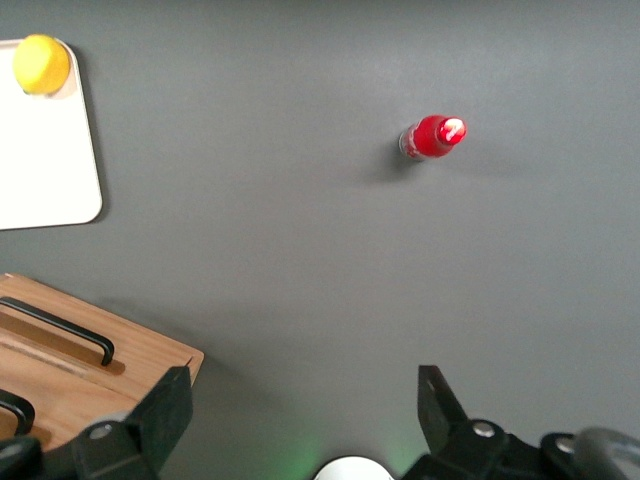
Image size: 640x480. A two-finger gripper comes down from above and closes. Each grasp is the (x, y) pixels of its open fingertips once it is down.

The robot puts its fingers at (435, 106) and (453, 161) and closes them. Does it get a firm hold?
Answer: Yes

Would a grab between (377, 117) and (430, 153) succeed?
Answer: No

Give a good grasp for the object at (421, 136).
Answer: [[436, 96], [442, 173]]

